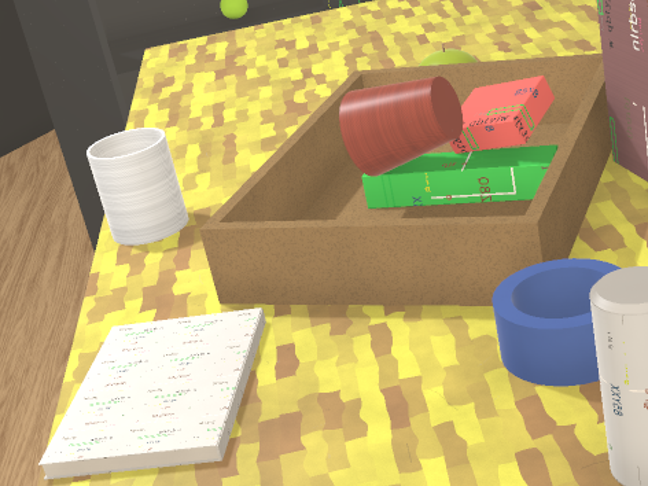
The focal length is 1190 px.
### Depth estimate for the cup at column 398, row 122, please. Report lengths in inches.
The z-distance from the camera to the cup at column 398, row 122 is 43.2 in.

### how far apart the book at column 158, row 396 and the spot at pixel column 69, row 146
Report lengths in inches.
The distance from the book at column 158, row 396 to the spot at pixel column 69, row 146 is 69.9 in.

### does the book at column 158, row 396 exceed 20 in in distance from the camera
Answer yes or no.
yes

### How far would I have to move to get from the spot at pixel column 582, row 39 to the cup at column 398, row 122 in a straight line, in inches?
The 3D distance between the spot at pixel column 582, row 39 and the cup at column 398, row 122 comes to 21.6 in.

